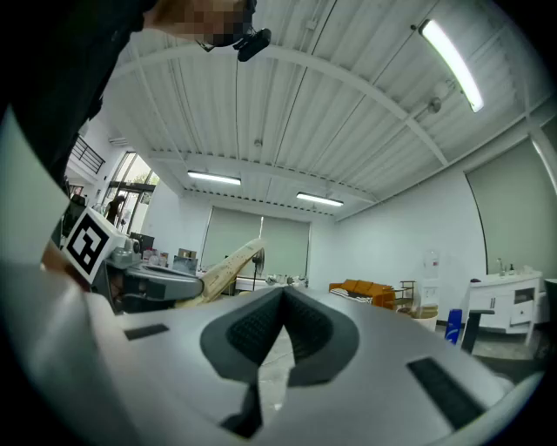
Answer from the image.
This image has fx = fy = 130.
[request] Which is nearer to us in this shot, the tube near <229, 265> or the point at <168, 170>?
[reply] tube near <229, 265>
[request] what is distance of the point at <231, 248> to the camera
Give it in m.
[reply] 4.11
[request] Which of the point at <224, 191> and the point at <300, 131> is at the greater distance from the camera?
[reply] point at <224, 191>
[request] Which is closest to the camera between the point at <179, 213> and the point at <400, 262>?
[reply] point at <400, 262>
